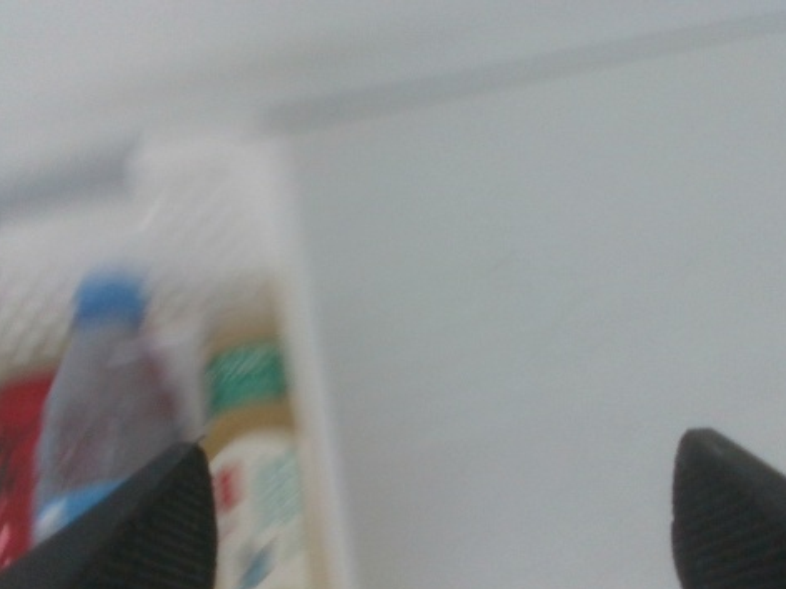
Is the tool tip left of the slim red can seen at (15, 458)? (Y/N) N
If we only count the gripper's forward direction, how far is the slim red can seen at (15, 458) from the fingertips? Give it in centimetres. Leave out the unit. 22.9
